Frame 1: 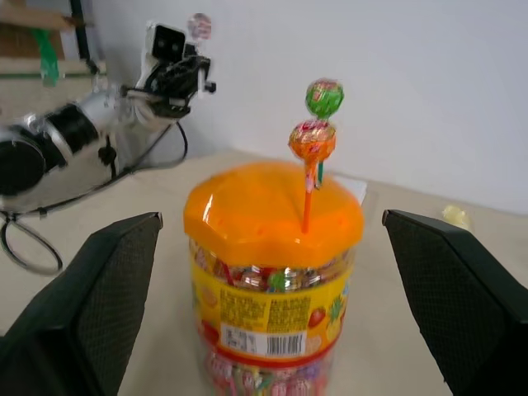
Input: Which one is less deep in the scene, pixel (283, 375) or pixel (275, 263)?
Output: pixel (275, 263)
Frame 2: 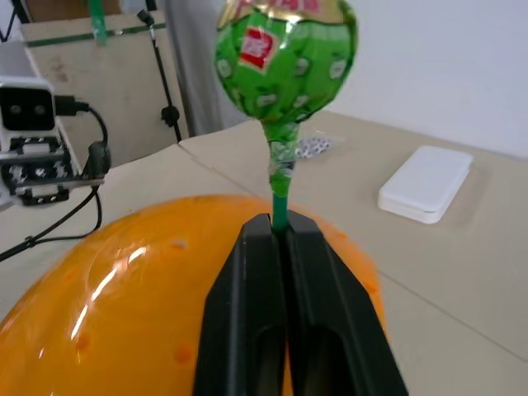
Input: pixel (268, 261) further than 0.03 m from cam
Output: yes
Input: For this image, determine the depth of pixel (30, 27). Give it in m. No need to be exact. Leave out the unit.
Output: 0.83
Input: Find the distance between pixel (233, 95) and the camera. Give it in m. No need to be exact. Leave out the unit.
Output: 0.09
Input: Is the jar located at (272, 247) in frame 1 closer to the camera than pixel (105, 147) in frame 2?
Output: yes
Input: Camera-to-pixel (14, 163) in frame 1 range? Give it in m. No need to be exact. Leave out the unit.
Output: 0.30
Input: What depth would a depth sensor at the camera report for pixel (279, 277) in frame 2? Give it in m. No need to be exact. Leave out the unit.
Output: 0.07
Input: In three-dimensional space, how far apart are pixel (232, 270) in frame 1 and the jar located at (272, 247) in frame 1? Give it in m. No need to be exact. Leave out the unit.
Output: 0.03
